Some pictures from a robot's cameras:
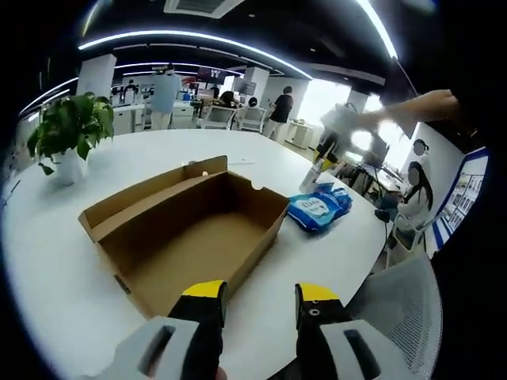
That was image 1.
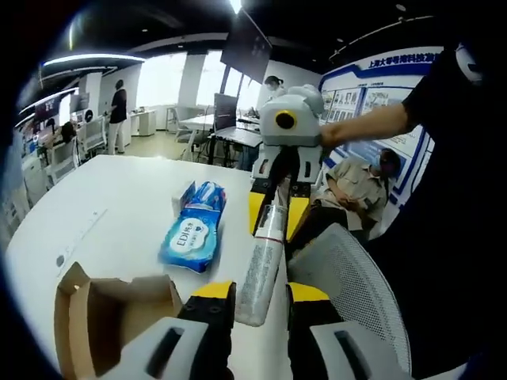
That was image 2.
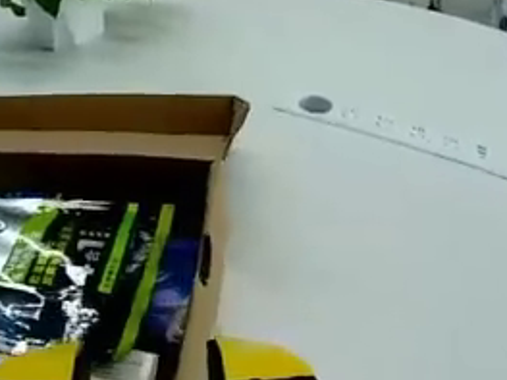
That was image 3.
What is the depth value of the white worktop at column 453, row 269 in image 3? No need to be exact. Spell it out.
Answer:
thirty centimetres
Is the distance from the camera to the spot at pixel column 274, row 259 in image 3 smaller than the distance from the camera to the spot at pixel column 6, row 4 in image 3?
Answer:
yes
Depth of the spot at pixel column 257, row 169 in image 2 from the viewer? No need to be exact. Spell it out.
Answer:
twenty-one centimetres
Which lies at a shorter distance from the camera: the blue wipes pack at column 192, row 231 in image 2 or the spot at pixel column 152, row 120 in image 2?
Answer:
the blue wipes pack at column 192, row 231 in image 2
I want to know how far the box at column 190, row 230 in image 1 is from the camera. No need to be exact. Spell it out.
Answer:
thirty centimetres
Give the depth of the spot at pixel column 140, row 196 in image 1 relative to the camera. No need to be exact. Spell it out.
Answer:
thirty-one centimetres
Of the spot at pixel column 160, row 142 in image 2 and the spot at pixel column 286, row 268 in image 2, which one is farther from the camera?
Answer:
the spot at pixel column 160, row 142 in image 2
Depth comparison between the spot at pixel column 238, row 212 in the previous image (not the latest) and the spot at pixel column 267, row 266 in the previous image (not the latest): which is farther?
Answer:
the spot at pixel column 238, row 212 in the previous image (not the latest)
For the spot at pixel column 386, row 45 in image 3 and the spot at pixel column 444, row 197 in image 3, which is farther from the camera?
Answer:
the spot at pixel column 386, row 45 in image 3
